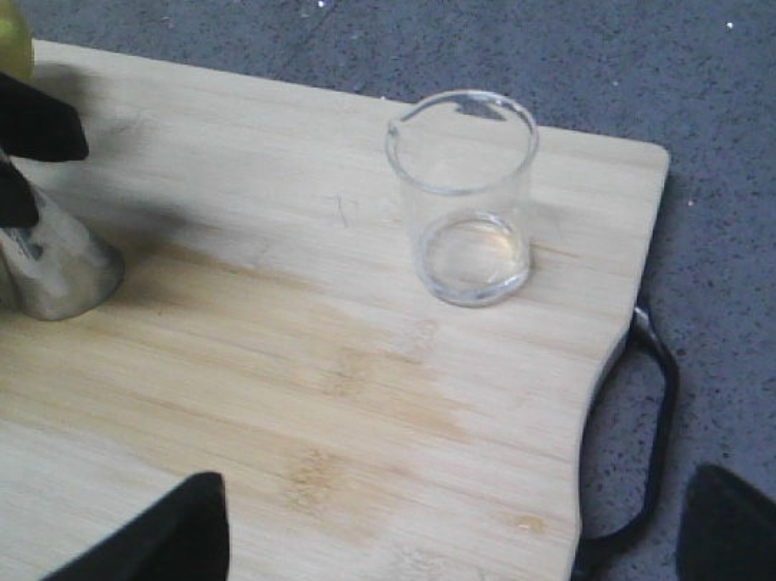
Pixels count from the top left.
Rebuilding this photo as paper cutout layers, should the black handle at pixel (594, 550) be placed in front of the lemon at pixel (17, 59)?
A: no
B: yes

B

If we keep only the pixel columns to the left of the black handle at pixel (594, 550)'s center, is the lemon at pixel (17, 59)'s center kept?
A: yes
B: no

A

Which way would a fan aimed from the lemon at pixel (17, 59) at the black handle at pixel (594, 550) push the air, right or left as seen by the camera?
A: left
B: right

B

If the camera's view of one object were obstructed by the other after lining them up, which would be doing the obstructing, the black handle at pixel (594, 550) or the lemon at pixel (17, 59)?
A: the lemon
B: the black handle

B

